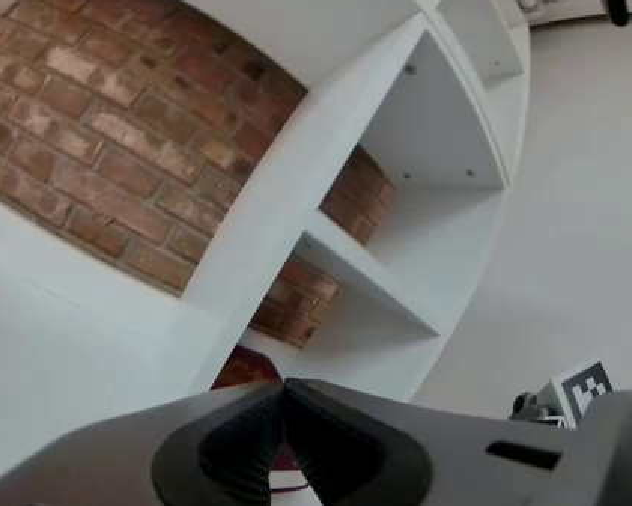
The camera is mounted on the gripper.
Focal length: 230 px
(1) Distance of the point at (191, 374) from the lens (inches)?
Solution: 5.2 inches.
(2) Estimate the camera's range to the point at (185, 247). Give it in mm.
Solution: 374 millimetres.
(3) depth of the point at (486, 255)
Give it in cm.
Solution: 29.0 centimetres.
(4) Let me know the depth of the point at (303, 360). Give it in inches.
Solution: 16.9 inches.
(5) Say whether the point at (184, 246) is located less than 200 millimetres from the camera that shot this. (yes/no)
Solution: No.
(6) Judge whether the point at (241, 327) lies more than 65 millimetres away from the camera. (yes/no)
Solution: Yes.
